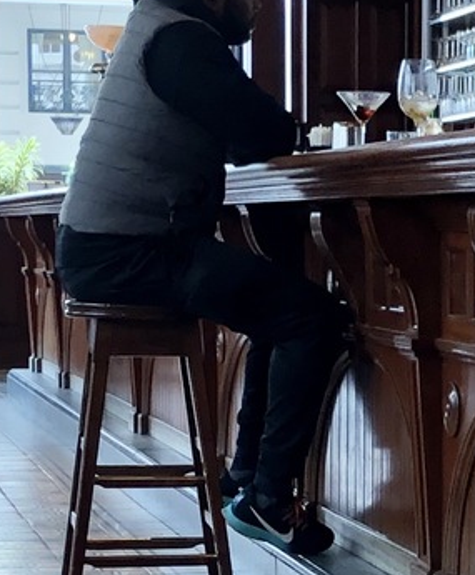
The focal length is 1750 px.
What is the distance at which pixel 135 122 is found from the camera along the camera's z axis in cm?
410

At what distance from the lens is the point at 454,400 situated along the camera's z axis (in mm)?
3556

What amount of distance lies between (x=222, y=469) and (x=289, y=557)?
94 centimetres

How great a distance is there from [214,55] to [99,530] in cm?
195

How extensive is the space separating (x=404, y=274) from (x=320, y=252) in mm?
511

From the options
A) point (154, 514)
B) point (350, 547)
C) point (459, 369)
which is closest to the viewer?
point (459, 369)

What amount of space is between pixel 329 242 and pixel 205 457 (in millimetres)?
584

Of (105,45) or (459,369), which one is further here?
(105,45)

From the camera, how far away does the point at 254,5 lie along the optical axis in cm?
430

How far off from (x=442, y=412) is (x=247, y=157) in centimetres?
80

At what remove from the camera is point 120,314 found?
13.5ft

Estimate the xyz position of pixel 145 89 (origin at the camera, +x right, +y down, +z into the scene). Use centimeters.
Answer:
(-21, -46, 408)

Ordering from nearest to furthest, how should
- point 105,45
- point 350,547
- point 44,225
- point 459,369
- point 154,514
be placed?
point 459,369, point 350,547, point 154,514, point 44,225, point 105,45

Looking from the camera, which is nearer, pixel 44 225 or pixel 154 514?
pixel 154 514

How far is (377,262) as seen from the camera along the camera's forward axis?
12.8ft

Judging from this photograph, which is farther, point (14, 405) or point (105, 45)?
point (105, 45)

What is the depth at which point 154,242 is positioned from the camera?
4111 millimetres

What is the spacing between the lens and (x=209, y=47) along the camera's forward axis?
13.1 ft

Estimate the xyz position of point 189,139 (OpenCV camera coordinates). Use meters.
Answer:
(-0.11, -0.35, 4.08)

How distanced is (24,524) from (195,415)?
162cm

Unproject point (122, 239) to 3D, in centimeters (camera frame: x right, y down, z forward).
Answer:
(-27, -11, 413)

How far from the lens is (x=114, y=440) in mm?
6387

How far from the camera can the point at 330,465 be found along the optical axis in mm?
4393
